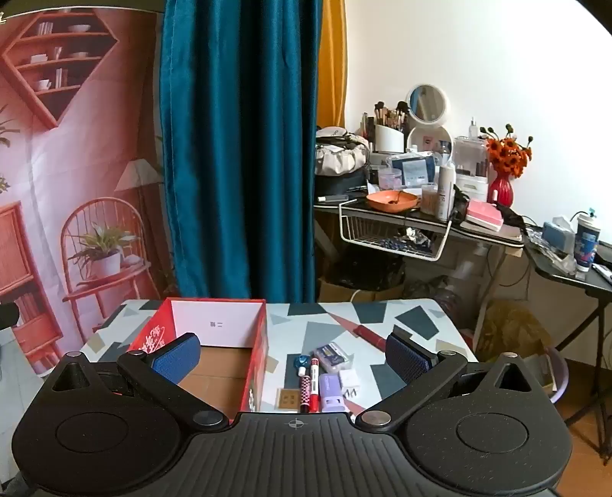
How far is the spot at pixel (58, 316) away from the spot at pixel (510, 277), in mm? Digits only.
2016
How far is the spot at pixel (370, 237) away from the spot at pixel (186, 34), in mm? Digits only.
832
How far is the spot at pixel (488, 99) away from the spot at pixel (129, 192), in mm? Digits only.
1637
What's the camera depth reading for the spot at pixel (186, 34), in mm? Digits only.
510
Compare the depth of the spot at pixel (370, 237) and the spot at pixel (129, 192); which is closer to the camera?
spot at pixel (370, 237)
Tell which is farther away: the spot at pixel (510, 277) or the spot at pixel (488, 99).
spot at pixel (510, 277)
Compute the depth of the spot at pixel (58, 316) in camera coordinates. In mm, please. Digits only.
895
Camera distance of the spot at pixel (456, 187), in mm? Digits only.
824
